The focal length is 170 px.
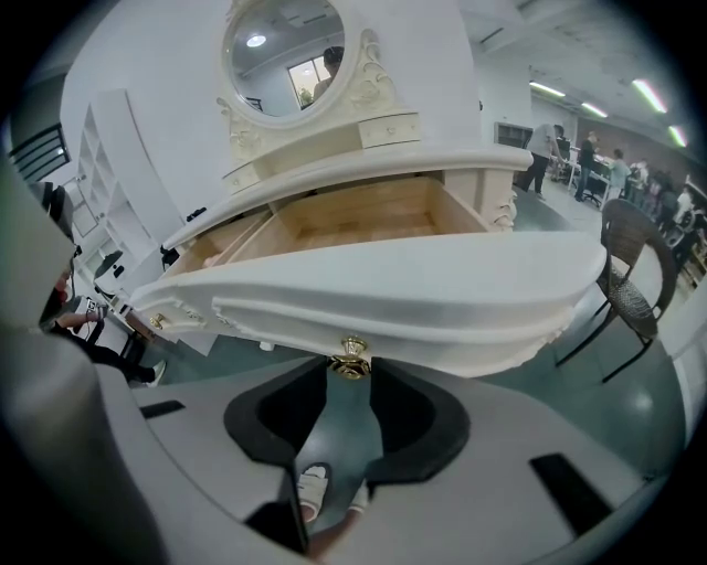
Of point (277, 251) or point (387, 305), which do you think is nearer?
point (387, 305)

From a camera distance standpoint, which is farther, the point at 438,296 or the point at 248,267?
the point at 248,267

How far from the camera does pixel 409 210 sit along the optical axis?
0.33 metres

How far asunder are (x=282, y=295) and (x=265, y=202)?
255 mm

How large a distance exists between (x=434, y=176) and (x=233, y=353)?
128.5 cm

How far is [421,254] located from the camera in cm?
10.2

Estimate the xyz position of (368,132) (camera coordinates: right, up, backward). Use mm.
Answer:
(49, 418, -384)

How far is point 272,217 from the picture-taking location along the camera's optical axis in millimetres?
296

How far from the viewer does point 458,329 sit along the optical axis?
0.313 ft

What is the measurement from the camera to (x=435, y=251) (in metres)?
0.10

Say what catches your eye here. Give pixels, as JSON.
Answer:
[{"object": "small gold knob", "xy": [351, 359]}]

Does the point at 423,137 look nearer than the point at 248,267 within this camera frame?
No

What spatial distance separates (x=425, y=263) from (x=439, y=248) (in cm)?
1.4

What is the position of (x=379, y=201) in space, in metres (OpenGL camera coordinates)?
(0.059, 0.164, -0.328)

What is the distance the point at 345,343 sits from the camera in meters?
0.12

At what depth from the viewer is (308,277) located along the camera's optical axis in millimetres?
111

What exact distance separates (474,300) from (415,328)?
1.58 inches

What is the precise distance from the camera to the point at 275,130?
0.47 meters
